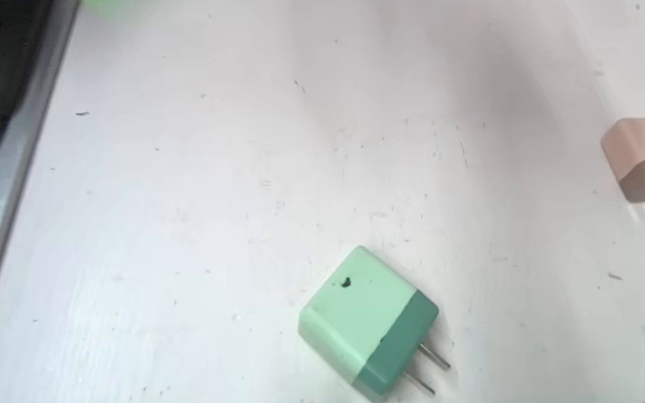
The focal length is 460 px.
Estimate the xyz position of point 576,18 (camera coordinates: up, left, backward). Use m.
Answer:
(0.142, -0.210, -0.337)

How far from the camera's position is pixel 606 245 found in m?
0.240

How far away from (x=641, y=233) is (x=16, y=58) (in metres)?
0.347

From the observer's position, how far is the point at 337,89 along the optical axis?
275 mm

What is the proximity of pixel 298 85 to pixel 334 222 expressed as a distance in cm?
8.6

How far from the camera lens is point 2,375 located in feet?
0.650

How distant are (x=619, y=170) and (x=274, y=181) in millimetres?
210

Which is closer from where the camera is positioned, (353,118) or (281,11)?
(353,118)

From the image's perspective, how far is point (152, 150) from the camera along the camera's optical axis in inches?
9.67

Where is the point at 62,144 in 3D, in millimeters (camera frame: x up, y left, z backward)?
(26, 117, -244)

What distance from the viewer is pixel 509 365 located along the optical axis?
20.7 cm

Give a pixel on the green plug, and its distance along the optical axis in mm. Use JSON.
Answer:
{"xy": [368, 322], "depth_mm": 184}

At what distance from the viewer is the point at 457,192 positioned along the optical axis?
0.248 meters

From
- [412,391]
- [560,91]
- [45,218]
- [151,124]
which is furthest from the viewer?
[560,91]

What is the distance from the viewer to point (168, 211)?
232 mm

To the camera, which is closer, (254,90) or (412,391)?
(412,391)

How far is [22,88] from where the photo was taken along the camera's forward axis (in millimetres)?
253

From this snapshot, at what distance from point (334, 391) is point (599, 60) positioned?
11.68 inches
